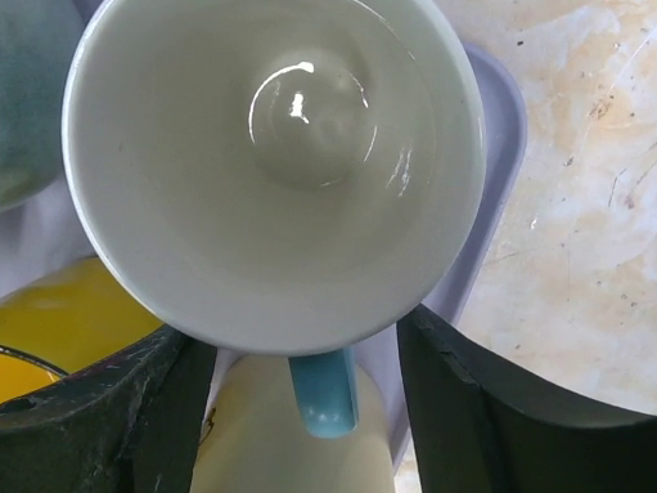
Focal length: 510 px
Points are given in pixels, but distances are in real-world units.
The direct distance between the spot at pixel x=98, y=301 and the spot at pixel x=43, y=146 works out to 5.3 centimetres.
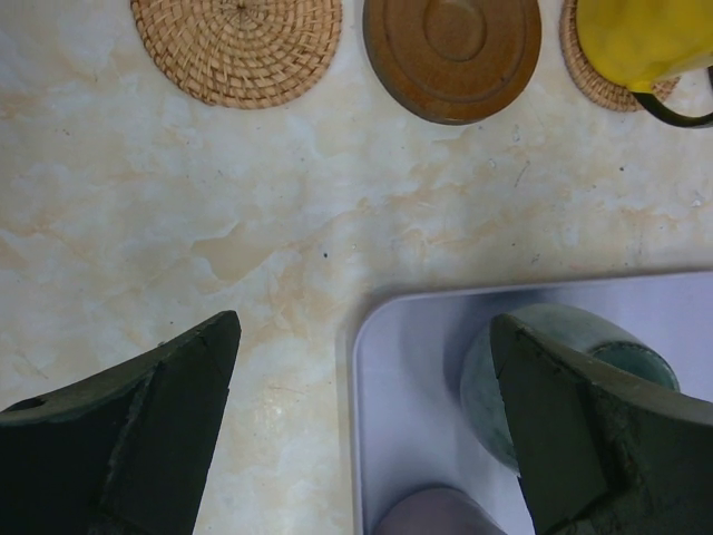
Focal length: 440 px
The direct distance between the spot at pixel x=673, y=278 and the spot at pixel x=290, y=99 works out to 28.4 centimetres.
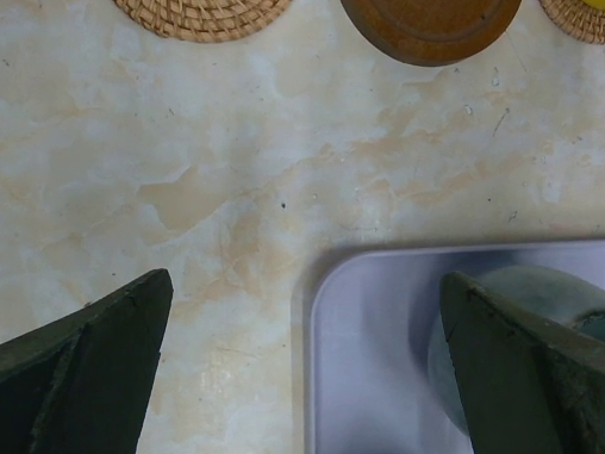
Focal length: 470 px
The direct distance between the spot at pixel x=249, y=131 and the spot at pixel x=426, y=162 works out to 10.0 centimetres.
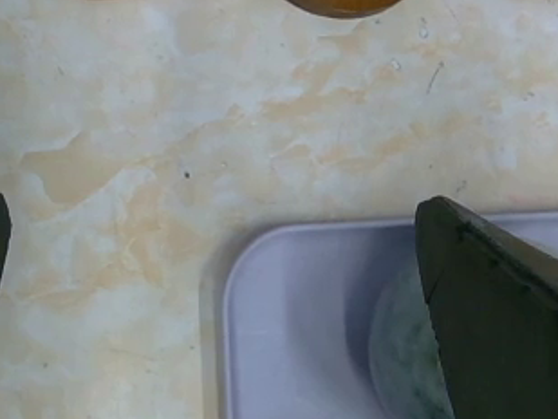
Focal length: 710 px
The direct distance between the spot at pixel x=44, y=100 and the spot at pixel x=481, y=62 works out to 21.9 centimetres.
